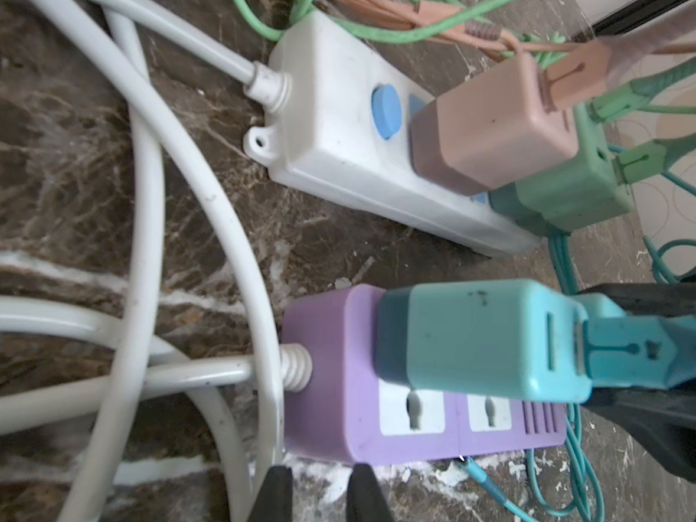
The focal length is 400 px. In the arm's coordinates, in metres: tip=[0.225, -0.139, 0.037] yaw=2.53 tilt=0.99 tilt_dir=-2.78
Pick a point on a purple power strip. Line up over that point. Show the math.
Purple power strip: at (348, 417)
Spot straight below the gripper: (255, 477)
Error right in the picture ≈ 0.011 m
Error up in the picture ≈ 0.015 m
Picture right, in the arm's axes = (cos(yaw), sin(yaw)) = (cos(2.53), sin(2.53)) = (-0.819, 0.574)
Picture up, in the arm's axes = (-sin(yaw), cos(yaw)) = (-0.574, -0.819)
Move = error right × picture right + error up × picture up = 0.011 × (-0.819, 0.574) + 0.015 × (-0.574, -0.819) = (-0.018, -0.006) m
New position = tip + move = (0.225, -0.139) + (-0.018, -0.006) = (0.207, -0.145) m
Distance to move = √((-0.018)² + (-0.006)²) = 0.019 m
Lined up already (within 0.02 m)? 0.019 < 0.02, so yes
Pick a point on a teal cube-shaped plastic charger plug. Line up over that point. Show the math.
Teal cube-shaped plastic charger plug: at (478, 335)
Spot straight below the gripper: (255, 477)
Error right in the picture ≈ 0.024 m
Error up in the picture ≈ 0.033 m
Picture right, in the arm's axes = (cos(yaw), sin(yaw)) = (cos(2.53), sin(2.53)) = (-0.819, 0.574)
Picture up, in the arm's axes = (-sin(yaw), cos(yaw)) = (-0.574, -0.819)
Move = error right × picture right + error up × picture up = 0.024 × (-0.819, 0.574) + 0.033 × (-0.574, -0.819) = (-0.039, -0.013) m
New position = tip + move = (0.225, -0.139) + (-0.039, -0.013) = (0.186, -0.152) m
Distance to move = √((-0.039)² + (-0.013)²) = 0.041 m
Lined up already (within 0.02 m)? 0.041 ≥ 0.02, so no
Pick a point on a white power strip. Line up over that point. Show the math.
White power strip: at (320, 146)
Spot straight below the gripper: (255, 477)
Error right in the picture ≈ 0.005 m
Error up in the picture ≈ 0.091 m
Picture right, in the arm's axes = (cos(yaw), sin(yaw)) = (cos(2.53), sin(2.53)) = (-0.819, 0.574)
Picture up, in the arm's axes = (-sin(yaw), cos(yaw)) = (-0.574, -0.819)
Move = error right × picture right + error up × picture up = 0.005 × (-0.819, 0.574) + 0.091 × (-0.574, -0.819) = (-0.056, -0.072) m
New position = tip + move = (0.225, -0.139) + (-0.056, -0.072) = (0.169, -0.211) m
Distance to move = √((-0.056)² + (-0.072)²) = 0.091 m
Lined up already (within 0.02 m)? 0.091 ≥ 0.02, so no
